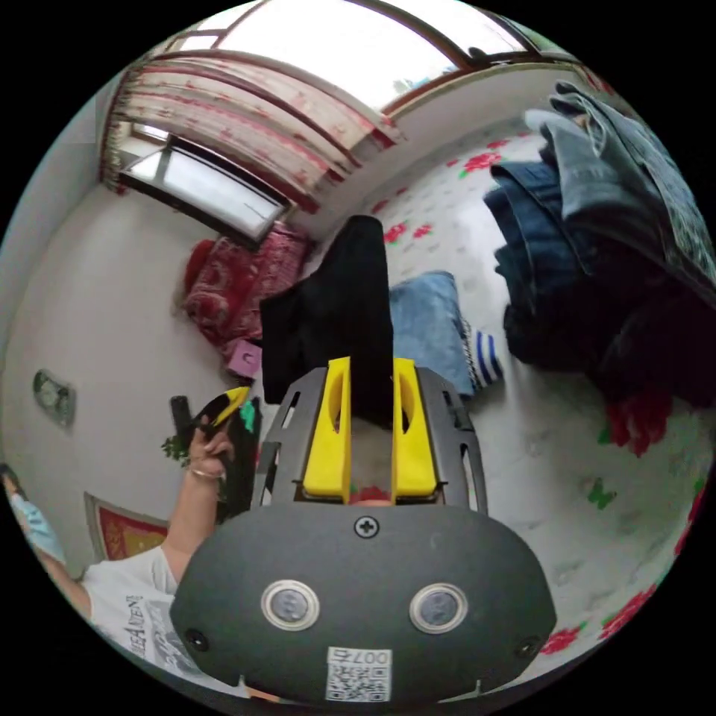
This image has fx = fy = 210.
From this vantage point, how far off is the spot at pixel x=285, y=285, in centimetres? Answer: Looks like 151.8 cm.
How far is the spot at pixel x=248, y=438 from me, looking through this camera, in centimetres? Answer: 100.8 cm or so.
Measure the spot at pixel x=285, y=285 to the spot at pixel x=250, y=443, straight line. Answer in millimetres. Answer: 1171 mm
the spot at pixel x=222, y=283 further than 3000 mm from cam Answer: No.
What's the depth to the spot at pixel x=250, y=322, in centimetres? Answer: Looks like 138.7 cm.
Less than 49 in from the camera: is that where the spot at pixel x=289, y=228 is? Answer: No.
